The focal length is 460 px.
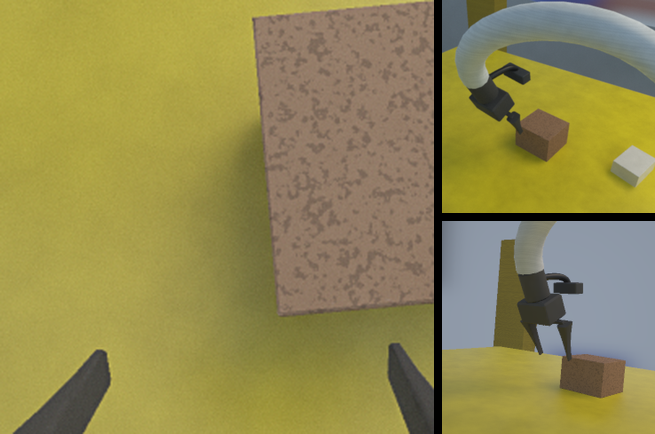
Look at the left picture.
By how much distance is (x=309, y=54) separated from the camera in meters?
0.14

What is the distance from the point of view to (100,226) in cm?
22.0

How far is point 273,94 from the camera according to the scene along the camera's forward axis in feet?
0.47

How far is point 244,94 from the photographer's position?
22.3 cm
